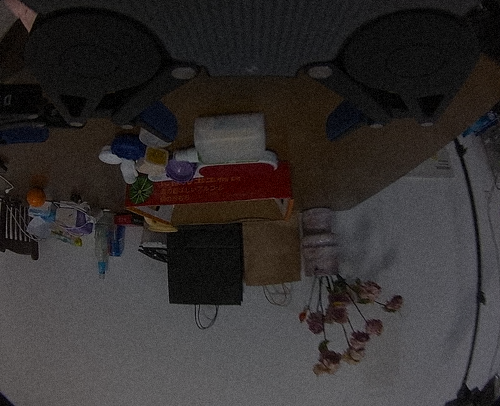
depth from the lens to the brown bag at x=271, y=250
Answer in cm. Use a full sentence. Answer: From where the picture was taken, the brown bag at x=271, y=250 is about 81.1 cm away.
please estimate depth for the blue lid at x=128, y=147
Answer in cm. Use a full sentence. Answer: The camera sees the blue lid at x=128, y=147 at a depth of 29.4 cm.
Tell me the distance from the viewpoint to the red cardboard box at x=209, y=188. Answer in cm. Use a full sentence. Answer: In this image, the depth of the red cardboard box at x=209, y=188 is roughly 41.1 cm.
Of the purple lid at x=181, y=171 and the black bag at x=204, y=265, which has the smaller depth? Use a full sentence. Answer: Out of the purple lid at x=181, y=171 and the black bag at x=204, y=265, closest to the camera is the purple lid.
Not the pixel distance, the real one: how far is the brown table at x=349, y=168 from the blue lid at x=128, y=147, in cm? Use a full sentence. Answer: The 3D distance between the brown table at x=349, y=168 and the blue lid at x=128, y=147 comes to 41.6 cm.
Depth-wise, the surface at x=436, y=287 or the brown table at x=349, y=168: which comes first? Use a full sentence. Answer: Measured from the camera, the closer of the surface at x=436, y=287 and the brown table at x=349, y=168 is the brown table at x=349, y=168.
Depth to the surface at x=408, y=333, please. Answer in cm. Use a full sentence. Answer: The camera is separated from the surface at x=408, y=333 by 75.9 cm.
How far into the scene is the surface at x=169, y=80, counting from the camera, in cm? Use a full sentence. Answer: In this image, the depth of the surface at x=169, y=80 is roughly 6.3 cm.
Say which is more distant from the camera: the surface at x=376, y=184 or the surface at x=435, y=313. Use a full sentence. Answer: Comparing how far the surface at x=376, y=184 and the surface at x=435, y=313 are from the camera, the farther is the surface at x=435, y=313.
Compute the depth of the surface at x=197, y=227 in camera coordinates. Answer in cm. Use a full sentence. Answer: The picture puts the surface at x=197, y=227 at a depth of 78.1 cm.
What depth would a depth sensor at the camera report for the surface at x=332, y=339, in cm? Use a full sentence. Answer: The distance from the camera to the surface at x=332, y=339 is 77.6 cm.
